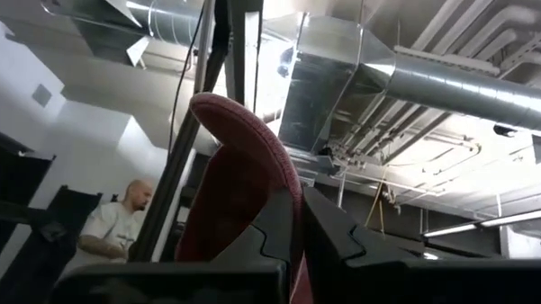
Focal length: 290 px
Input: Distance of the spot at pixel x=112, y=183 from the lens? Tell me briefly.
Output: 3.59 meters, roughly.
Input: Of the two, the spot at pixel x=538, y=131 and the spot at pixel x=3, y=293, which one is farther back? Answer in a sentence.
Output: The more distant is the spot at pixel x=3, y=293.
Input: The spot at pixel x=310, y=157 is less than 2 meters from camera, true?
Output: no
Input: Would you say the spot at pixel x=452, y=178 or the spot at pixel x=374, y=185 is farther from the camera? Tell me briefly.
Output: The spot at pixel x=374, y=185, by depth.
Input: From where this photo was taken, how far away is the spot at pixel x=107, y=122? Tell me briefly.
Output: About 3.81 meters.
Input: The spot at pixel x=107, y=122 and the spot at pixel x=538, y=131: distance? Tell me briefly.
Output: Roughly 4.42 meters.
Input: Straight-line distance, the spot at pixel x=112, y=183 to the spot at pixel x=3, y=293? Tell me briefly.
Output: Roughly 1.38 meters.
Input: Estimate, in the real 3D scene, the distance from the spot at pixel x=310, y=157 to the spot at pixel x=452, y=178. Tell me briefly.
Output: Estimated: 1.93 meters.
